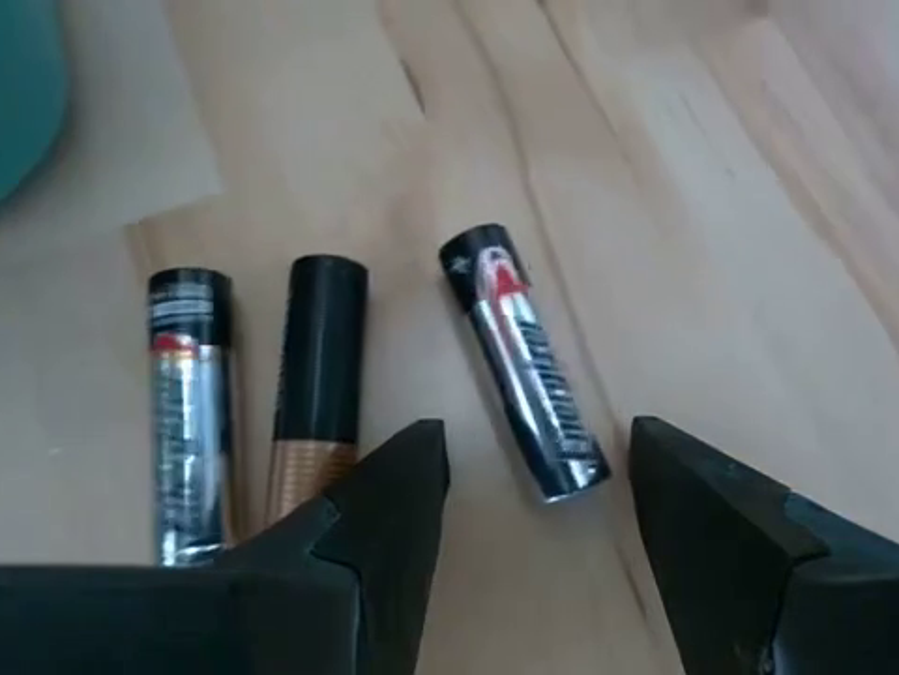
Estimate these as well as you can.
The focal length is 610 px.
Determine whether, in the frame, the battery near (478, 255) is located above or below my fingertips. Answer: above
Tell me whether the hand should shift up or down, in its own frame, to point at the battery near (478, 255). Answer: up
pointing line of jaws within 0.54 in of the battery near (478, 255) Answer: no
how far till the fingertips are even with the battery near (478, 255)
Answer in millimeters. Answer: 10 mm
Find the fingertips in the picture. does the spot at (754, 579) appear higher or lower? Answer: lower
